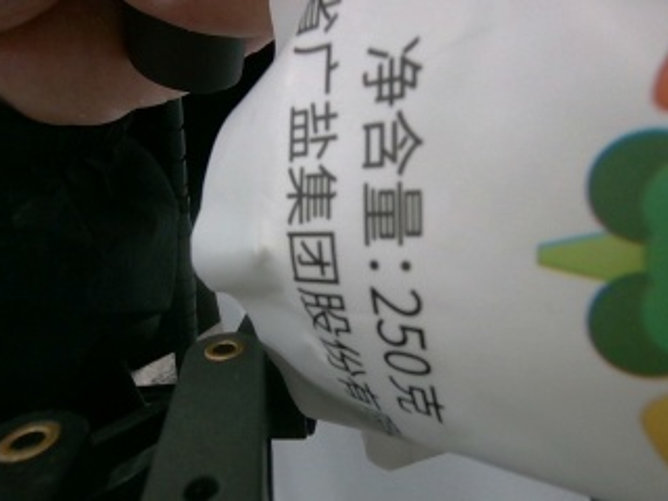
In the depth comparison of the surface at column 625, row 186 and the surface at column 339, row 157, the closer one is the surface at column 625, row 186.
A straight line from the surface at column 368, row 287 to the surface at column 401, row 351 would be 0.01 m long.
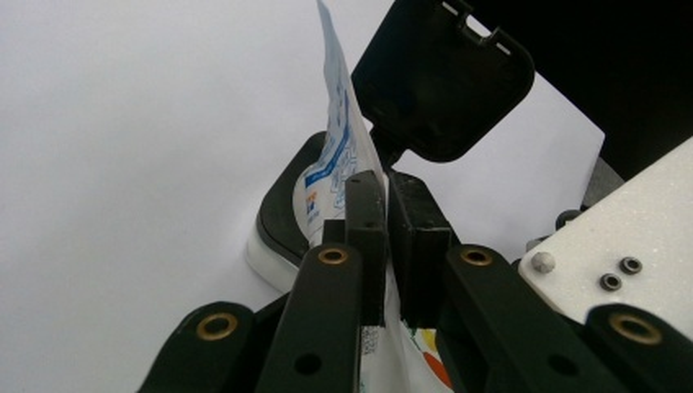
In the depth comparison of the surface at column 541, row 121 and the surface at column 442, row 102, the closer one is the surface at column 442, row 102.
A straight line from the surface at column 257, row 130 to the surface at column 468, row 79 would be 0.17 m long.
